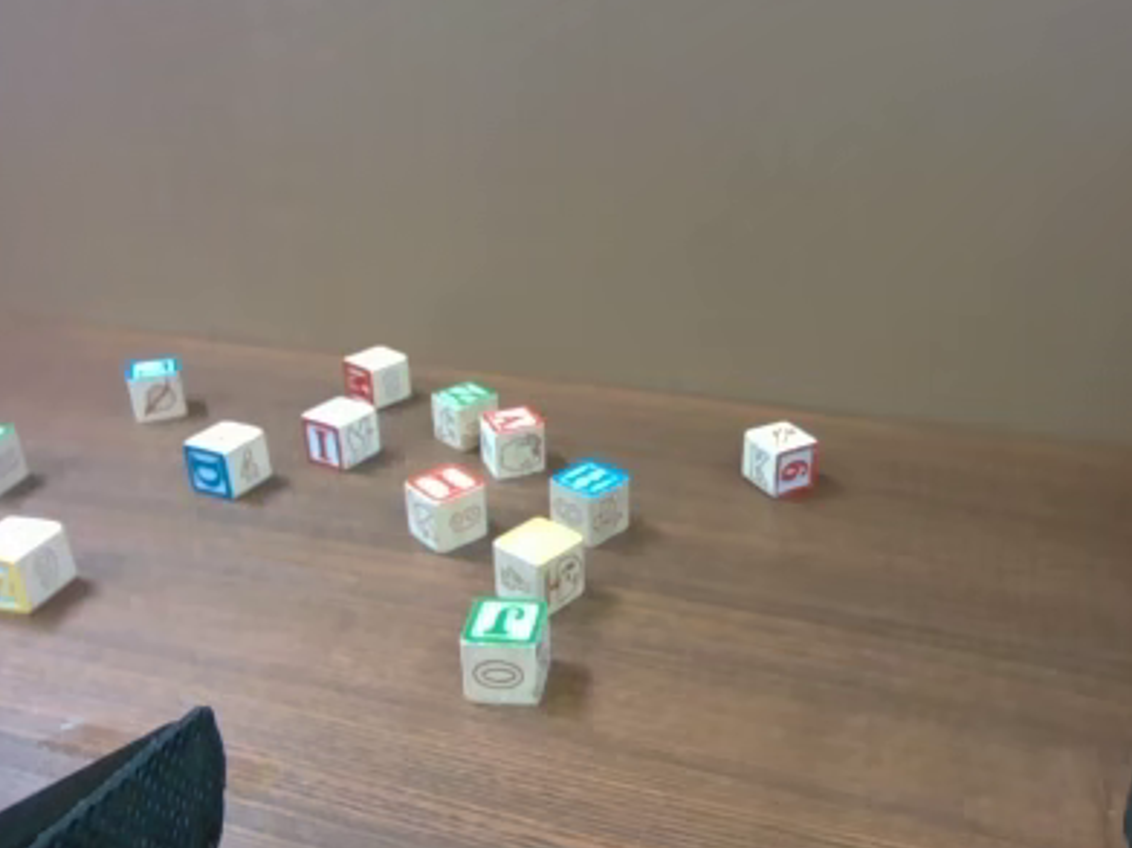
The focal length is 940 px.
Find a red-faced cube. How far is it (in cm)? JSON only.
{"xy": [780, 447], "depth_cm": 51.7}
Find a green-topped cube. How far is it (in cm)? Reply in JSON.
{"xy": [508, 620], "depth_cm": 36.5}
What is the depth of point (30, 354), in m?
0.69
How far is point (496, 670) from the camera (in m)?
0.36
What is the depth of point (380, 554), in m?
0.46
